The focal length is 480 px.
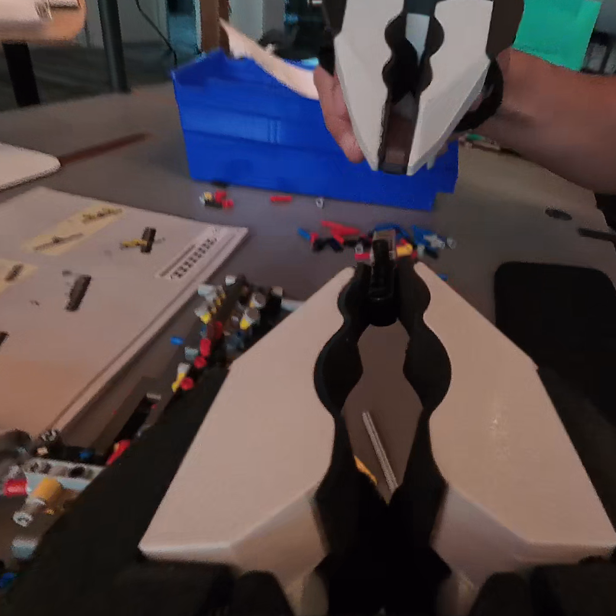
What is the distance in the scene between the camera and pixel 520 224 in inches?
20.83

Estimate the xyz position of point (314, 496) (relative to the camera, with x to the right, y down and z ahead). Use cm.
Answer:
(0.2, 2.8, 7.0)

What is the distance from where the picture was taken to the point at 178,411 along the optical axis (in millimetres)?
90

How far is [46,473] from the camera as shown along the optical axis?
20.1cm

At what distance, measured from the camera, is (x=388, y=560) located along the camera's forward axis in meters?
0.191

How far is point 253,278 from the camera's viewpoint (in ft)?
1.264

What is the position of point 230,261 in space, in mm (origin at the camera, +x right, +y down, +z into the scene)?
(-58, -36, 404)

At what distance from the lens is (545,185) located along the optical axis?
0.676m

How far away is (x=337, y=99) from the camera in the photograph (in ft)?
0.767

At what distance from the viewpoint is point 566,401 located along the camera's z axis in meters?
0.081

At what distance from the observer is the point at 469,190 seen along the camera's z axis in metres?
0.614

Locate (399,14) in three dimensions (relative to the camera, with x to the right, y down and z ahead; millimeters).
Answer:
(41, -124, 203)
